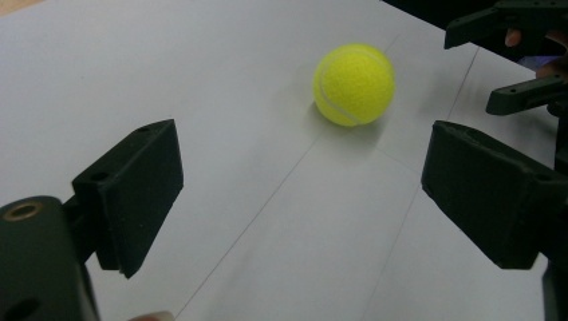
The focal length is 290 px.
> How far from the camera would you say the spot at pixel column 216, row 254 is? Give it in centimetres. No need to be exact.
18
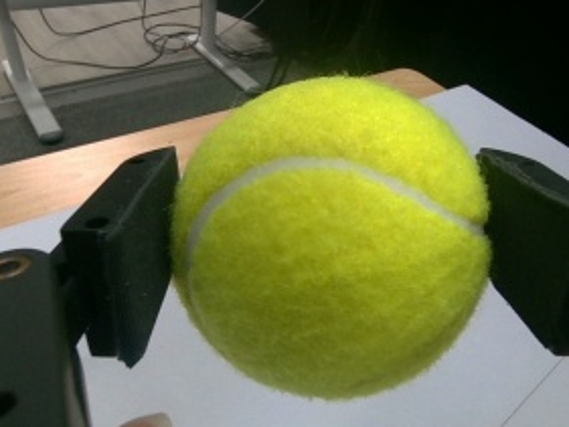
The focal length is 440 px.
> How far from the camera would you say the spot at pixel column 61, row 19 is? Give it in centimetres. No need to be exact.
209
